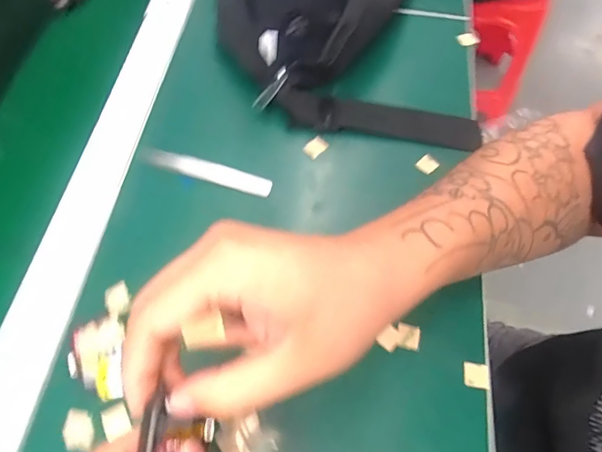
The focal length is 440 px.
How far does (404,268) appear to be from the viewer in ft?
0.716

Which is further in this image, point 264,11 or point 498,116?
point 498,116

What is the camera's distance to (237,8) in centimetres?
37.3

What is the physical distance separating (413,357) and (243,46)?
0.297 meters

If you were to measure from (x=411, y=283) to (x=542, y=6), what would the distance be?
114.0 cm

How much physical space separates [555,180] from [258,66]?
0.857ft

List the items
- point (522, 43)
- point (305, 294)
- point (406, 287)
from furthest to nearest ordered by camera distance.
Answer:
point (522, 43) → point (406, 287) → point (305, 294)

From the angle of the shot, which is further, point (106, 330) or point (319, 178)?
point (319, 178)

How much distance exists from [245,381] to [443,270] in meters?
0.115

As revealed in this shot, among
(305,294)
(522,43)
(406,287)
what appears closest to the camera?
(305,294)

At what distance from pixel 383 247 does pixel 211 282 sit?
0.089 meters

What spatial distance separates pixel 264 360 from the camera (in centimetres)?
18.9

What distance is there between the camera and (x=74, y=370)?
0.288 meters

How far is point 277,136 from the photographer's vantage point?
1.346 feet

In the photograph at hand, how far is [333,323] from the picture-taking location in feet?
0.645

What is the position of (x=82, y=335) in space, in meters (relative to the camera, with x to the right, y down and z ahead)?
(-0.147, 0.074, 0.298)

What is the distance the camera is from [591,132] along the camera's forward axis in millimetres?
297

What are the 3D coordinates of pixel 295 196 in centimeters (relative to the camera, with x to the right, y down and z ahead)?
(-0.4, -2.6, 38.7)

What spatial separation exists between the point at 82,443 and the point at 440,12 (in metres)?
0.510

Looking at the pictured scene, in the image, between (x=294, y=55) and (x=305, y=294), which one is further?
(x=294, y=55)

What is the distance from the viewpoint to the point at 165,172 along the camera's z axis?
37.1 cm

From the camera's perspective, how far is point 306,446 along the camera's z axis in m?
0.302

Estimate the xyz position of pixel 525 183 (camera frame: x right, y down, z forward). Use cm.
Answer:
(14.1, -2.7, 27.4)
